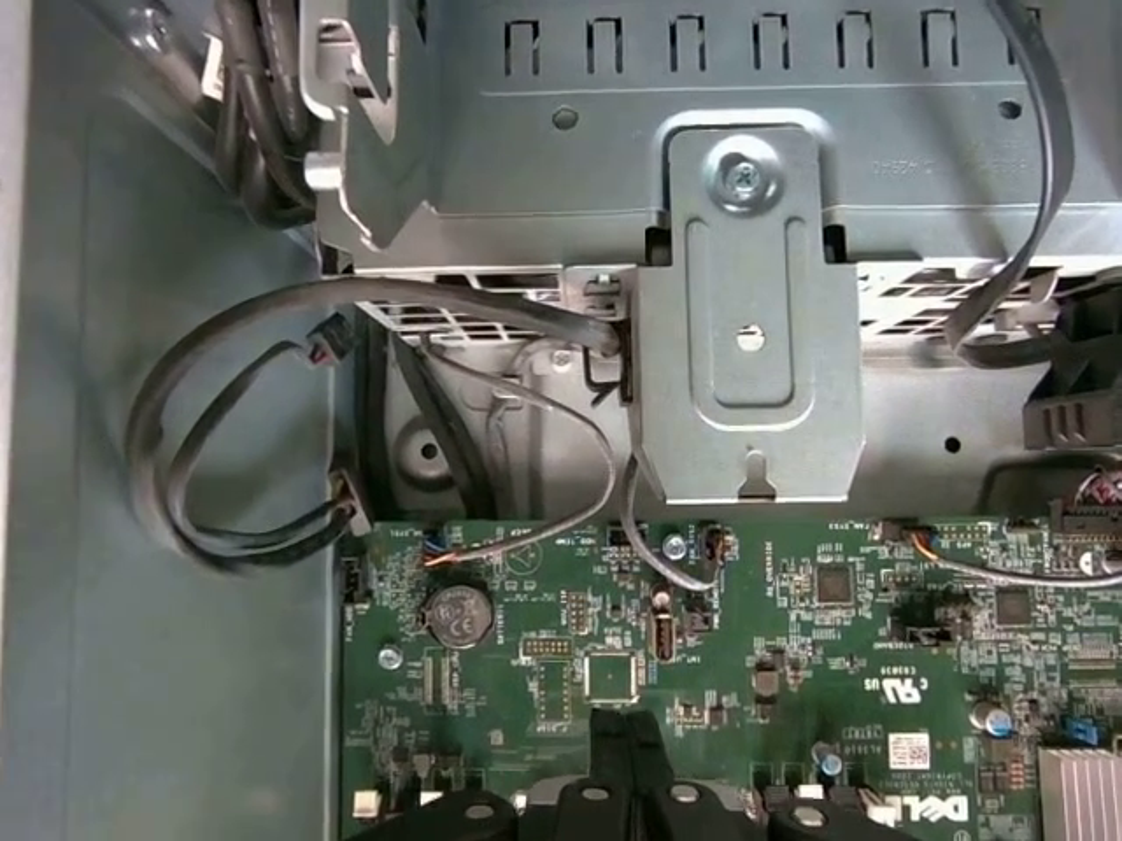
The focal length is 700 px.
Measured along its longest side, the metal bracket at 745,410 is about 8.2 centimetres.
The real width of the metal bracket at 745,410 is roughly 4.9 centimetres.
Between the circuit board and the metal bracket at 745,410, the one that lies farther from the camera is the circuit board.
